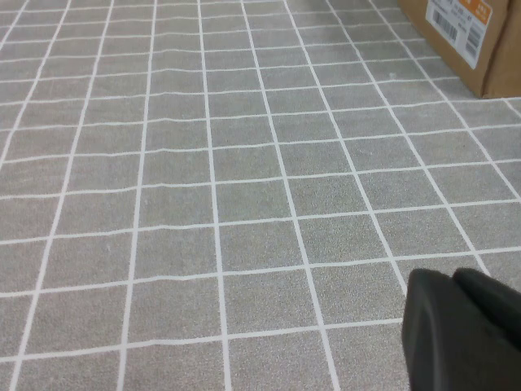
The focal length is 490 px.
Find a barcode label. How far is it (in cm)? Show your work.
Position in the image: (475, 32)
Edge pixels: (470, 53), (477, 28)
Apparent size = sqrt((477 - 470)^2 + (53 - 28)^2) = 26 px
Actual size ≈ 2.0 cm
Depth = focal length * actual size / apparent size = 490 * 2.0 / 26 = 37.7 cm
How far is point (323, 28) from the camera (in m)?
0.51
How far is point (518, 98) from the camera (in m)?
0.40
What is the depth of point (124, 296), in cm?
26.2
